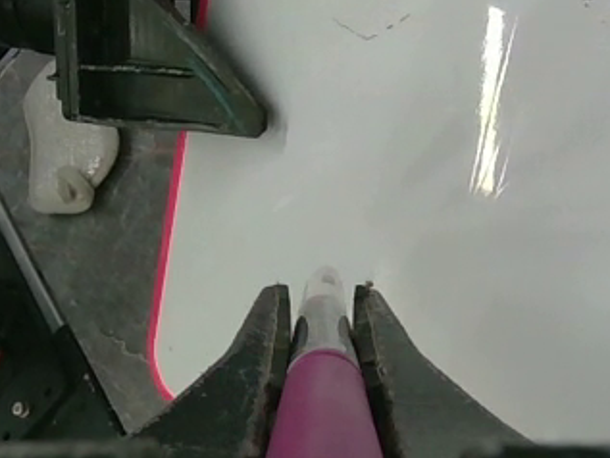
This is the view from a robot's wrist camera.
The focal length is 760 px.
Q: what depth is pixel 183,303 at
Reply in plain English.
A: In camera coordinates, pixel 183,303 has a depth of 0.389 m.
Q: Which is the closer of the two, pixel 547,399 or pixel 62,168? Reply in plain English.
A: When pixel 547,399 and pixel 62,168 are compared by distance to the camera, the closer is pixel 547,399.
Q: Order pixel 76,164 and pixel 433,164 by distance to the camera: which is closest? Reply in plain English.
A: Comparing pixel 76,164 and pixel 433,164, the smaller distance from the camera belongs to pixel 433,164.
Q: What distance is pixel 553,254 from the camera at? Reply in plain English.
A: By my estimate, pixel 553,254 is 0.220 m from the camera.
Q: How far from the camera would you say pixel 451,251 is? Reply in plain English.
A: The range from the camera to pixel 451,251 is 0.246 m.
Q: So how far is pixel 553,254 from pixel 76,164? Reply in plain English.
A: Pixel 553,254 and pixel 76,164 are 0.407 m apart.
